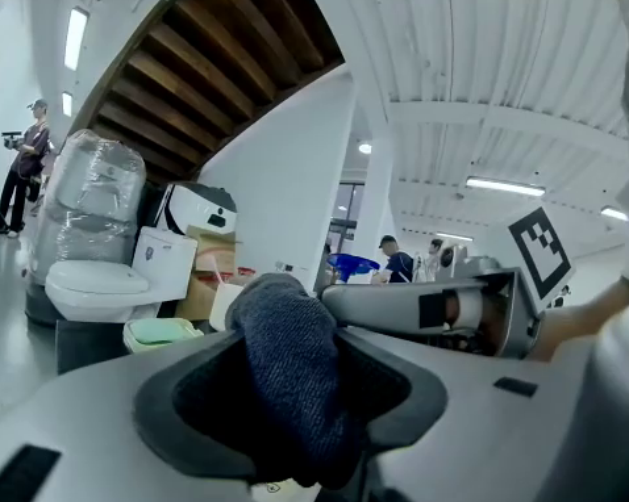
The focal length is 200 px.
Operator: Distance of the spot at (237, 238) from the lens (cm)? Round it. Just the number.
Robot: 158
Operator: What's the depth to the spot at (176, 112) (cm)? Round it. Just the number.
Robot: 129
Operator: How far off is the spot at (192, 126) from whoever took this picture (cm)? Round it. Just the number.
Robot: 147
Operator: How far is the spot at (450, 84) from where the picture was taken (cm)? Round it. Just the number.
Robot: 134
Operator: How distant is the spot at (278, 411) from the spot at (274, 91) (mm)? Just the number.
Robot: 2093
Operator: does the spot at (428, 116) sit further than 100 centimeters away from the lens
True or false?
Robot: true
